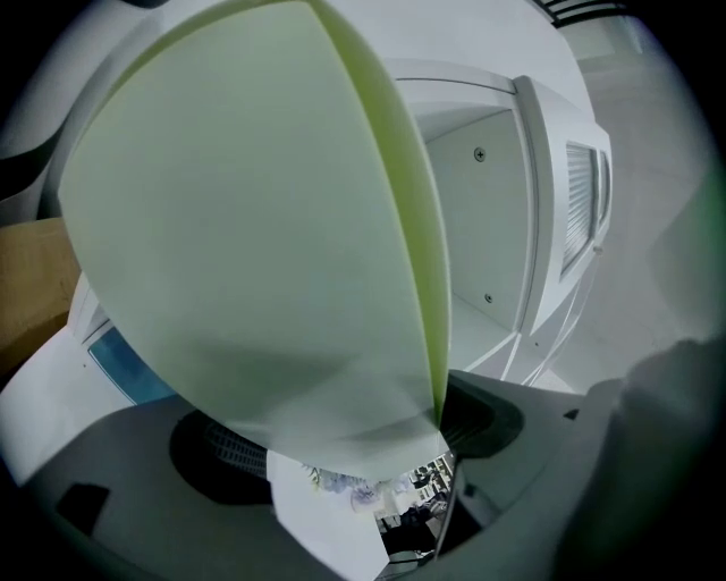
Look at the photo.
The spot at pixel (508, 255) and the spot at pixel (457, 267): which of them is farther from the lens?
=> spot at pixel (457, 267)
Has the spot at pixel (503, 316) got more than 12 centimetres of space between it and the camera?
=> yes
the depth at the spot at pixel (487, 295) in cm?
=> 20.2
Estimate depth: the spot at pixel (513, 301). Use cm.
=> 16.3
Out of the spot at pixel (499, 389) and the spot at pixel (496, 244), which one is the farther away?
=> spot at pixel (496, 244)
